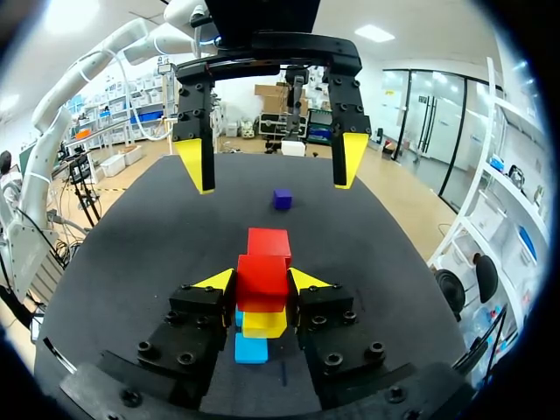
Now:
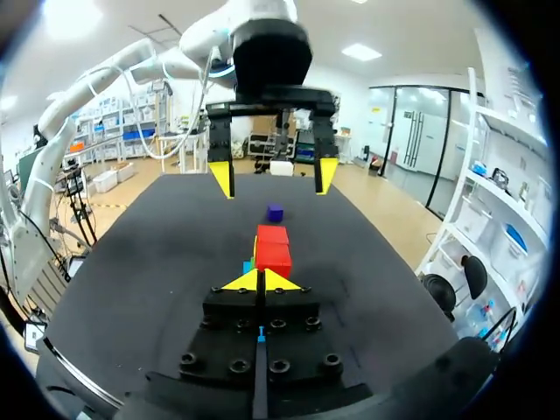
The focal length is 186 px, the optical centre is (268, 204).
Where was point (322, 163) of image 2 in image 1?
[346, 139]
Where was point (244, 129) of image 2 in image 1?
[254, 108]
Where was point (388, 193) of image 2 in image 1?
[401, 179]
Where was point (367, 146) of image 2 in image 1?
[380, 129]
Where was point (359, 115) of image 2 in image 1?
[372, 97]
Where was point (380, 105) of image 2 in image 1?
[394, 88]
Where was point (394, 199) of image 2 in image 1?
[407, 184]
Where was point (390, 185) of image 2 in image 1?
[403, 170]
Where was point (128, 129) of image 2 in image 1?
[135, 112]
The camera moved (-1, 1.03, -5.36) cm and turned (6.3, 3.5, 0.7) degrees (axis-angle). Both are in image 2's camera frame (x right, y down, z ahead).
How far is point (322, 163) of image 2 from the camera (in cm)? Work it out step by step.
In image 1: (346, 139)
Lens distortion: too large to triangulate
Estimated depth ≈ 17.4 cm
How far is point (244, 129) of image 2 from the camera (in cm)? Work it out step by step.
In image 1: (254, 108)
Lens distortion: too large to triangulate
Estimated depth ≈ 401.0 cm
